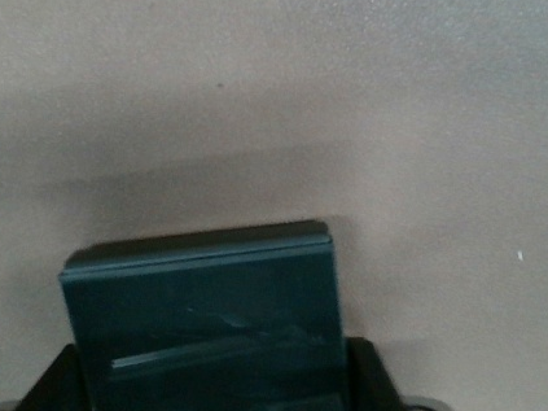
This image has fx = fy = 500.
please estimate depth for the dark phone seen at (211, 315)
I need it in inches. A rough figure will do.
5 inches.

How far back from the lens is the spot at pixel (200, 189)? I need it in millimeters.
138 millimeters.

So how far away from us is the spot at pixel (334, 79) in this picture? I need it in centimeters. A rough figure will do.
13 centimeters.

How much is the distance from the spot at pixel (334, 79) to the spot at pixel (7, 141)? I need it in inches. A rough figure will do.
4 inches.

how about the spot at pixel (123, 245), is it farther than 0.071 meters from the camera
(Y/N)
Y.

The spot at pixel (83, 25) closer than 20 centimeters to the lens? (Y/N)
Y.

